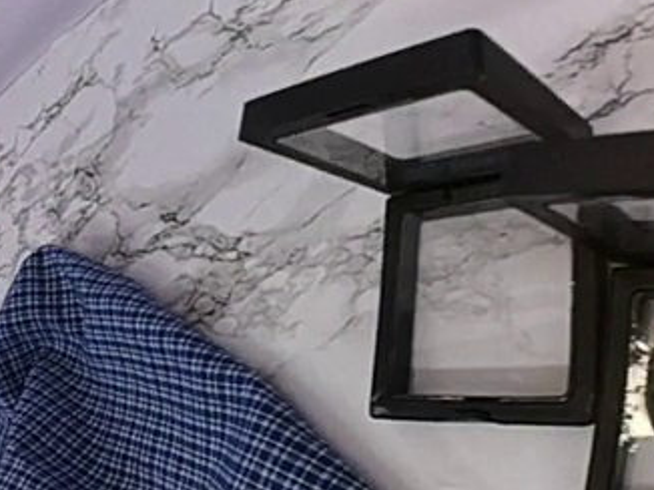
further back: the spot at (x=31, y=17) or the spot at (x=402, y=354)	spot at (x=31, y=17)
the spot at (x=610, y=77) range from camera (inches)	7.3
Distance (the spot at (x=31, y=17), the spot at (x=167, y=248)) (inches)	12.2
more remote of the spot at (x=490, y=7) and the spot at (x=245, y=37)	spot at (x=245, y=37)
